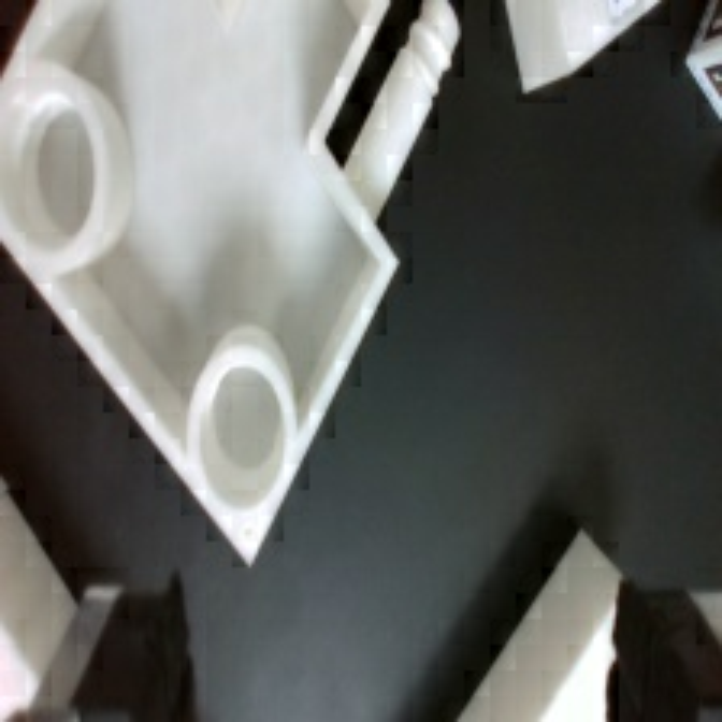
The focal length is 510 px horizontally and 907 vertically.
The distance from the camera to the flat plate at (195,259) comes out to 6.8 in.
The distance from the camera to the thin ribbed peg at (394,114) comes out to 6.4 in.
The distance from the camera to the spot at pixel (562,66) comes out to 6.4 in.
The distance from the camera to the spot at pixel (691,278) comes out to 8.2 in.
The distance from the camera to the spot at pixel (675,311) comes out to 8.2 in.
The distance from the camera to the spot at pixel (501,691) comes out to 7.8 in.
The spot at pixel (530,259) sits 7.7 in from the camera.
